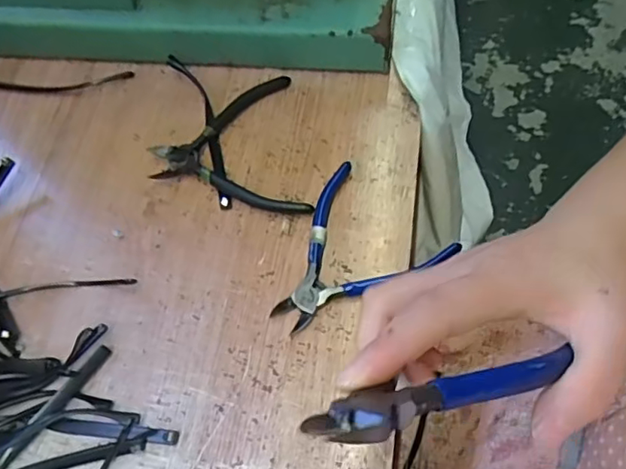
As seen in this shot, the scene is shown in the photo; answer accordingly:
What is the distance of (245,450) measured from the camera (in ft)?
1.11

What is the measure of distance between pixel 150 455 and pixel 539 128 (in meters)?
1.22

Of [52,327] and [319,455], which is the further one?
[52,327]

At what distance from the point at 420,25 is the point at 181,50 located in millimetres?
195

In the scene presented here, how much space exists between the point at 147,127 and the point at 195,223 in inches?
3.90

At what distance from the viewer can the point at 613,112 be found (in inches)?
52.16

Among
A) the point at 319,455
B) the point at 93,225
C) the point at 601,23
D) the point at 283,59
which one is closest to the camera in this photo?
the point at 319,455

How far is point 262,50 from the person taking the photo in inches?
17.91

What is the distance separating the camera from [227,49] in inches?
18.02

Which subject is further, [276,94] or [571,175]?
[571,175]

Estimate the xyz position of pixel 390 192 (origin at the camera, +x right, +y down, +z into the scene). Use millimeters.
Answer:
(55, -30, 408)

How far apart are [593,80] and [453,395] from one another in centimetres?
142.3

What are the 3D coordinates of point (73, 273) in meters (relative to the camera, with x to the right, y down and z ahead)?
(-0.162, 0.027, 0.398)

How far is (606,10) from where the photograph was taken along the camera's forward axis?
1.48 metres

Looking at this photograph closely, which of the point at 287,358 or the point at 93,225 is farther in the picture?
the point at 93,225

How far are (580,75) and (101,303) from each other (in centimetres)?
135.3

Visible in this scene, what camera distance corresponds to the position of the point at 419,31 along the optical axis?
1.549 ft

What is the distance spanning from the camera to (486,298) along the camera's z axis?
199mm

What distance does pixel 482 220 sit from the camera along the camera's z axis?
73.3cm

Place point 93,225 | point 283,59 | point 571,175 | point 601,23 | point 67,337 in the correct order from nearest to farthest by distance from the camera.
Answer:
point 67,337, point 93,225, point 283,59, point 571,175, point 601,23

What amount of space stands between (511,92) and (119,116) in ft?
3.75

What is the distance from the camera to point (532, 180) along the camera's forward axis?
1.25 m

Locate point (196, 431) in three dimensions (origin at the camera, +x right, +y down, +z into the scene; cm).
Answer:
(-6.8, 11.6, 34.4)
